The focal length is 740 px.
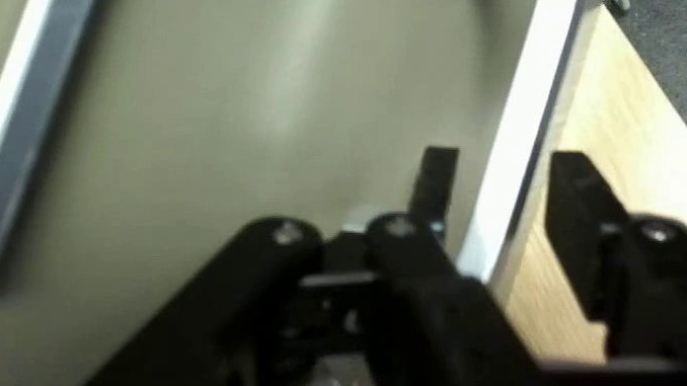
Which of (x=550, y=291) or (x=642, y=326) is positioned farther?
(x=550, y=291)

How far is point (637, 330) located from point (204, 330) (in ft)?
0.22

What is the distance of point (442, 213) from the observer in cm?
13.8

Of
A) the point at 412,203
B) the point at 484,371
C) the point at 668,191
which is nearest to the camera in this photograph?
the point at 484,371

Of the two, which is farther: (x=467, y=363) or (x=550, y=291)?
(x=550, y=291)

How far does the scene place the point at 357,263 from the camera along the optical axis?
130mm

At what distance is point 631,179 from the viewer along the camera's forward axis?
1.187 ft

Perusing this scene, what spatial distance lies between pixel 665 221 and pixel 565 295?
249mm

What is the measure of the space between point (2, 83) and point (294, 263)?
0.161 ft

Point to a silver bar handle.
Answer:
(541, 51)

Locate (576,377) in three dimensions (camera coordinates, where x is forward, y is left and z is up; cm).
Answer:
(9.6, -2.9, -2.3)

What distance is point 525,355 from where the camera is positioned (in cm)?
9.1

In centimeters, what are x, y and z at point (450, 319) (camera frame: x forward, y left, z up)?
(9.7, -1.4, -1.6)

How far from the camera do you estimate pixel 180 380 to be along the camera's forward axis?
9.3 centimetres

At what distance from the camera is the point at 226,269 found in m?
0.12

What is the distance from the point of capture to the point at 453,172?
152 millimetres

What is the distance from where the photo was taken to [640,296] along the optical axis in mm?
117
